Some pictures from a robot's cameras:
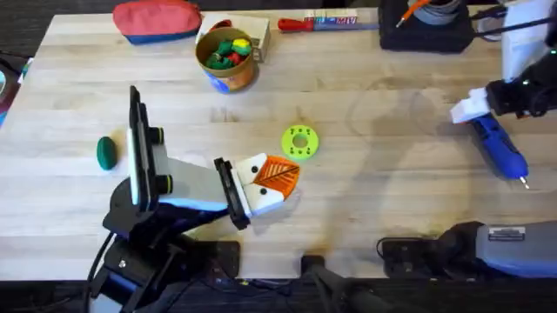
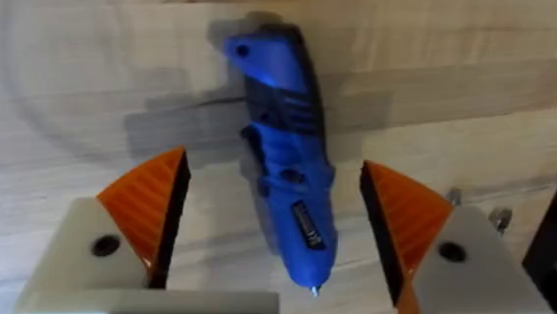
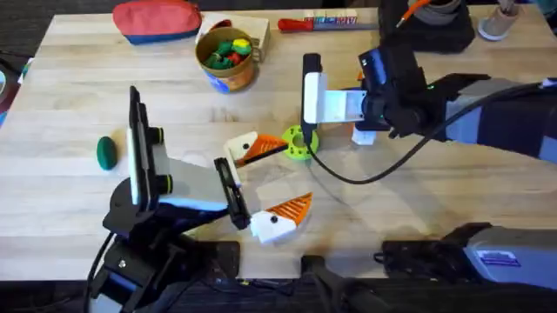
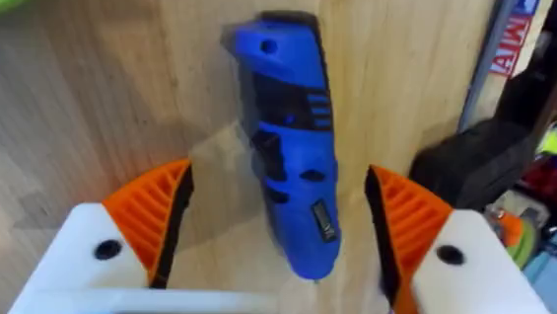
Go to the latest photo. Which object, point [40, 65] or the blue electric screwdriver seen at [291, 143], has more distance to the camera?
Of point [40, 65] and the blue electric screwdriver seen at [291, 143], the more remote from the camera is the blue electric screwdriver seen at [291, 143].

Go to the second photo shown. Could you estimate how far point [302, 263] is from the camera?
The depth of point [302, 263] is 11 inches.

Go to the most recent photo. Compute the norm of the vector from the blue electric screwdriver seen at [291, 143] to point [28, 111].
The blue electric screwdriver seen at [291, 143] and point [28, 111] sit about 5 inches from each other.

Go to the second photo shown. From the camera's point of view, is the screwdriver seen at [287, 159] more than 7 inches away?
Yes.

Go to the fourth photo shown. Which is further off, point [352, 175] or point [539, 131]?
Looking at point [352, 175] and point [539, 131], the one further back is point [539, 131].

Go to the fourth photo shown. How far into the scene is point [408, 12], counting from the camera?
Judging by eye, point [408, 12] is 10 inches from the camera.

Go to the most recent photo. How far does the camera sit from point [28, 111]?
From where the picture was taken, point [28, 111] is about 5 inches away.

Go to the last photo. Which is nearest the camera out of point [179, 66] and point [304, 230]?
Out of point [179, 66] and point [304, 230], closest to the camera is point [179, 66].

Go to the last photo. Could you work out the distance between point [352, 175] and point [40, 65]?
The vector from point [352, 175] to point [40, 65] has a length of 10 inches.

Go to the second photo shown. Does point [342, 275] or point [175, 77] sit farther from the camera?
Ranking point [342, 275] and point [175, 77] by depth, the farther comes out as point [342, 275].

